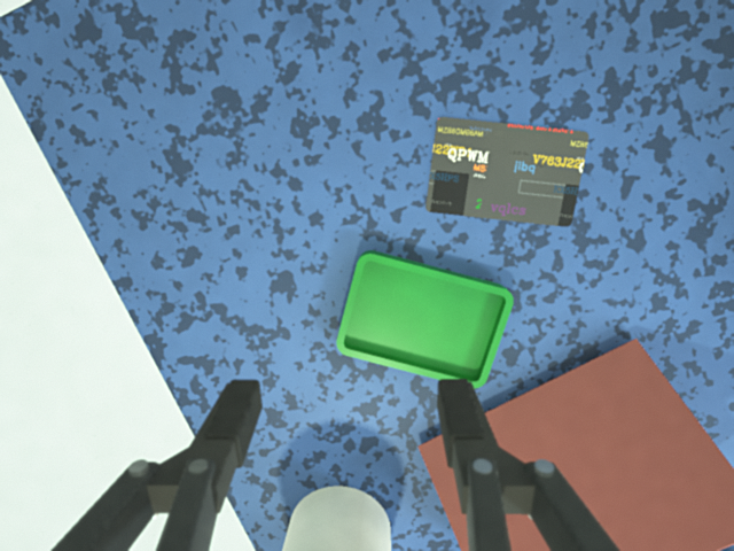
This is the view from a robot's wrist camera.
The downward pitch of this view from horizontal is 77°.
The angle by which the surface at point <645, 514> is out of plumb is 48°.
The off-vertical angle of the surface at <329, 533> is 0°.
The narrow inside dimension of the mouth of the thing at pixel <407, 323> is 5.6 centimeters.
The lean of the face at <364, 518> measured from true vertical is 0°.
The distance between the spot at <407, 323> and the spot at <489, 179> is 9.8 centimeters.
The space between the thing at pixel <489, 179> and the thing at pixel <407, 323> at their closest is 3.1 centimeters.
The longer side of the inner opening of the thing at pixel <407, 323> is 8.6 centimeters.
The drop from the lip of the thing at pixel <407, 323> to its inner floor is 0.8 centimeters.
